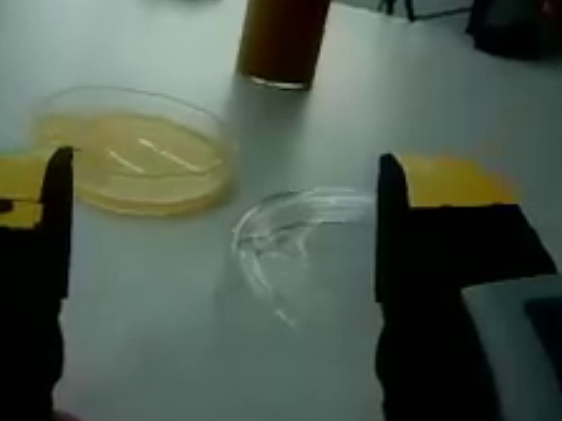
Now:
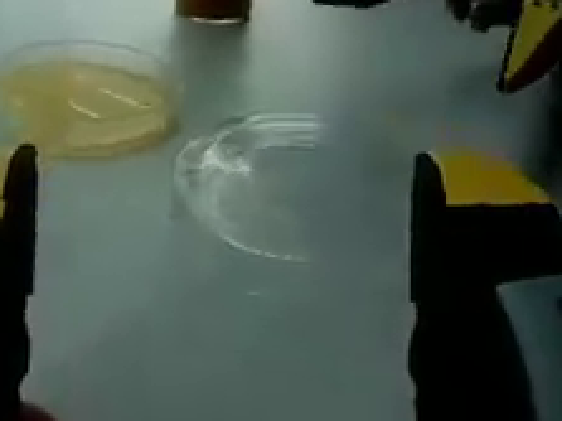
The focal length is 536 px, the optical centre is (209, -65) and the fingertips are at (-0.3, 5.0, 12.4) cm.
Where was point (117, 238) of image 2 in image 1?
[160, 304]
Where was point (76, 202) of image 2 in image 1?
[120, 258]
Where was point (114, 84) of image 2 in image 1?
[166, 138]
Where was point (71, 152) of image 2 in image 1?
[117, 207]
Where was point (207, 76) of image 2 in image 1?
[266, 144]
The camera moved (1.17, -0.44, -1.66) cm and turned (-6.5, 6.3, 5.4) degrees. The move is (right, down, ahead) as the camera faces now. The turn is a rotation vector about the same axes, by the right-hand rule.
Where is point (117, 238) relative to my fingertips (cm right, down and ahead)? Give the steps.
In image 1: (160, 304)
Lens distortion: too large to triangulate
Estimated depth ≈ 17.6 cm
Right of the camera ≈ -3.5 cm
Down from the camera ≈ 11.4 cm
From the fingertips = (right, down, depth) - fingertips = (-3.5, 11.4, 17.6) - (-0.3, 5.0, 12.4) = (-3.2, 6.4, 5.2) cm
If I closed now, would that point be between the fingertips? no
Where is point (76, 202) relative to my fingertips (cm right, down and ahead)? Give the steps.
In image 1: (120, 258)
Lens distortion: too large to triangulate
Estimated depth ≈ 19.5 cm
Right of the camera ≈ -5.4 cm
Down from the camera ≈ 11.0 cm
From the fingertips = (right, down, depth) - fingertips = (-5.4, 11.0, 19.5) - (-0.3, 5.0, 12.4) = (-5.1, 6.0, 7.1) cm
If I closed now, would that point be between the fingertips? no
